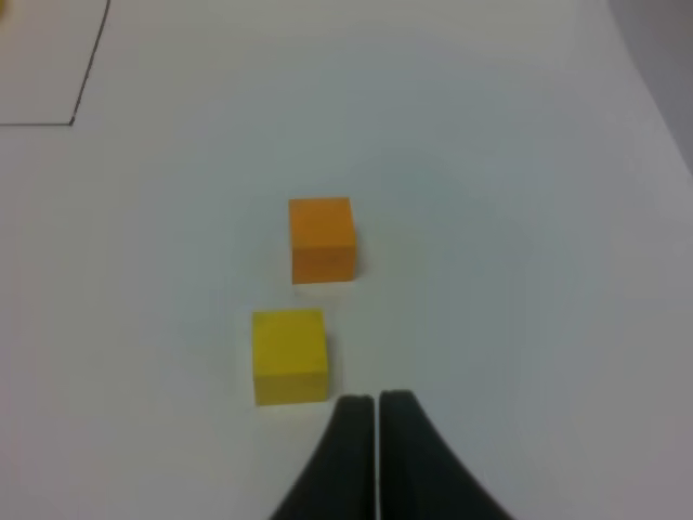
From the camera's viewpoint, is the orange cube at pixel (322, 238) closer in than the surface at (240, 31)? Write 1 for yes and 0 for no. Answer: 1
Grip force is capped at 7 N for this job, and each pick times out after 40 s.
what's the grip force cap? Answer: 7 N
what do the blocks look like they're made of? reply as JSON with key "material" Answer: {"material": "plastic or painted wood"}
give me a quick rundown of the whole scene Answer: Two small blocks, one orange and one yellow, sit on a plain pale surface. Dark gripper fingers come in from the bottom edge, close to the yellow block. There's a thin dark line forming a corner at the top left, with a bit of something yellowish cut off at the edge.
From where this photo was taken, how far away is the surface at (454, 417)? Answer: 38.6 cm.
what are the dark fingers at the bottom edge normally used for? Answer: gripping and picking up objects
